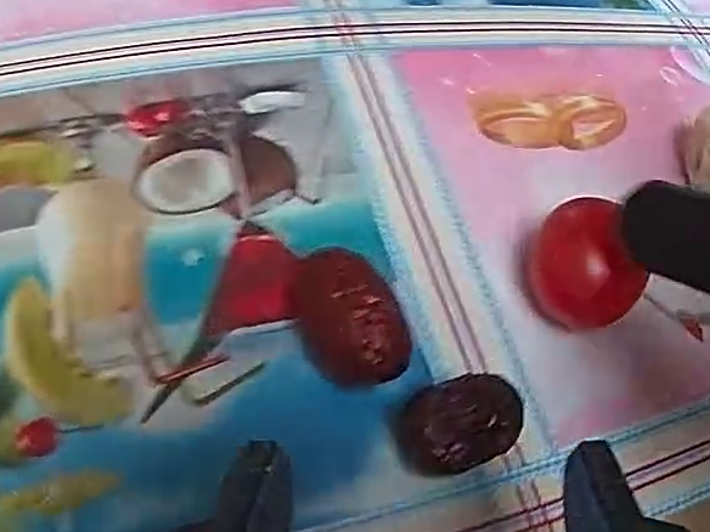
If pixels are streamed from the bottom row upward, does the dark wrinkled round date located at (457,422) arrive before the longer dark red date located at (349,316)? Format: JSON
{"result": "yes"}
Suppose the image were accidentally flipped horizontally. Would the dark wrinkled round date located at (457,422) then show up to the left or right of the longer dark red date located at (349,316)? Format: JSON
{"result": "left"}
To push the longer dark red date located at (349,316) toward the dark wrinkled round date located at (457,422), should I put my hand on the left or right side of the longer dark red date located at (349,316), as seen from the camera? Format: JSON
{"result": "left"}
